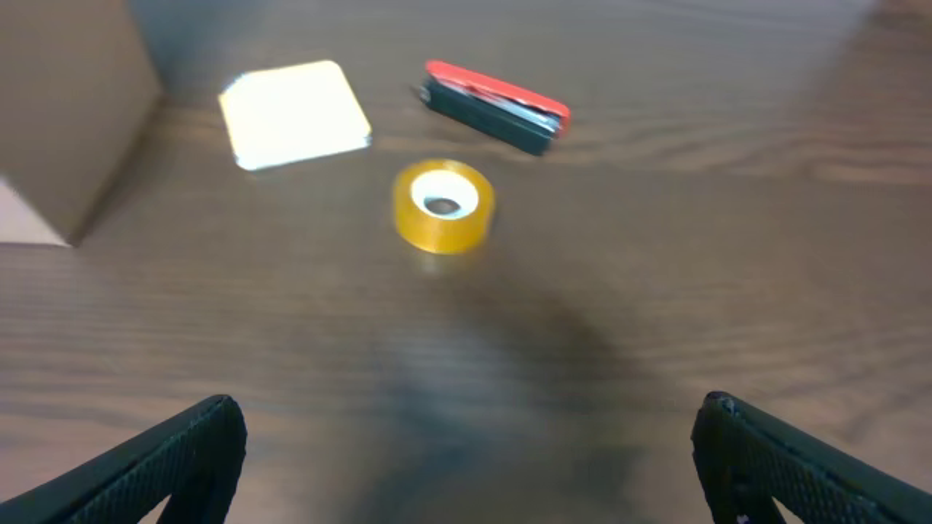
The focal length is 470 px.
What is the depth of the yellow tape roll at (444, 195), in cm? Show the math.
Actual size ≈ 5.3 cm
Opposite edges: (395, 206), (494, 206)
Size in pixels = 494 - 395 = 99 px
Depth = focal length · actual size / size in pixels = 470 · 5.3 / 99 = 25.2 cm
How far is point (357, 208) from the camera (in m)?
0.269
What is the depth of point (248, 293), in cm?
23.1
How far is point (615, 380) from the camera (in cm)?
22.3
